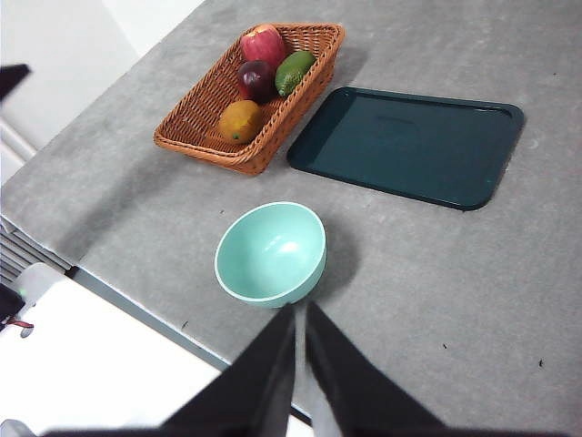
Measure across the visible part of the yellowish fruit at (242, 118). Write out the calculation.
True span ≈ 6.7 cm
Edges: (226, 141), (254, 102)
Span in the image = √((254 - 226)² + (141 - 102)²) = 48 px
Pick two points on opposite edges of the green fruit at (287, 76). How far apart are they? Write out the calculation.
True span ≈ 7.3 cm
Edges: (277, 90), (307, 51)
Span in the image = √((307 - 277)² + (90 - 51)²) = 49 px
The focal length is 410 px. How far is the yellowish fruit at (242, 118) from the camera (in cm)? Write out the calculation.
Distance = focal length · true span / span in the image = 410 · 6.7 / 48 = 57.2 cm
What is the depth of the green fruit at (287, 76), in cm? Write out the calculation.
Distance = focal length · true span / span in the image = 410 · 7.3 / 49 = 61.1 cm
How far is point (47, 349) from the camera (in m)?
0.489
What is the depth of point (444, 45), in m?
0.613
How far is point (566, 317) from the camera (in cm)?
34.7
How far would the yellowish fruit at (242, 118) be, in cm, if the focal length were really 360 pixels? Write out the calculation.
Distance = focal length · true span / span in the image = 360 · 6.7 / 48 = 50.2 cm
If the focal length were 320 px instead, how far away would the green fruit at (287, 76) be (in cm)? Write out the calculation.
Distance = focal length · true span / span in the image = 320 · 7.3 / 49 = 47.7 cm
